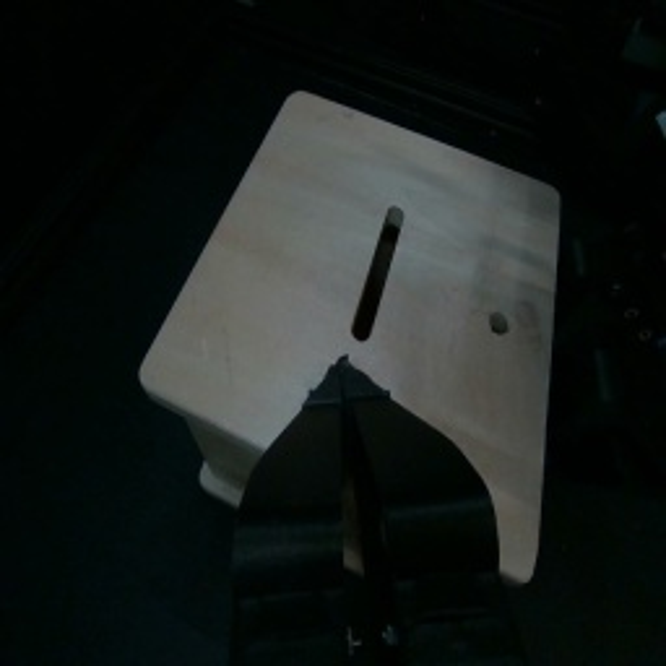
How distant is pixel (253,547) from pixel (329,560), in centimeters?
about 1.3 cm

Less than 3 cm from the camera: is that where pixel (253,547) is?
no

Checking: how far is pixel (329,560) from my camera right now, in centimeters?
about 7.2 cm

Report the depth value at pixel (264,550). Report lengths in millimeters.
about 71 mm

